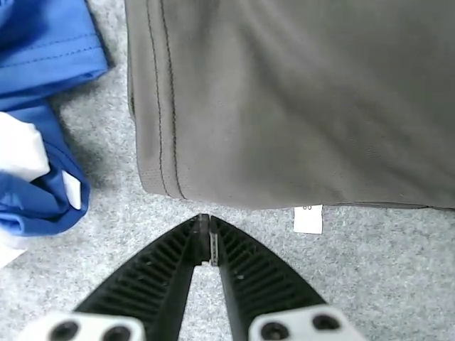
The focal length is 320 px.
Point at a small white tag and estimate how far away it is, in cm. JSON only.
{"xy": [308, 219], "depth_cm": 18.2}
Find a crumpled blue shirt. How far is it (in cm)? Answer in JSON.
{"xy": [42, 42], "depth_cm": 14.3}
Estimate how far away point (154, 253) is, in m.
0.105
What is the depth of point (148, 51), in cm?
15.4
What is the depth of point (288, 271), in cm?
9.6
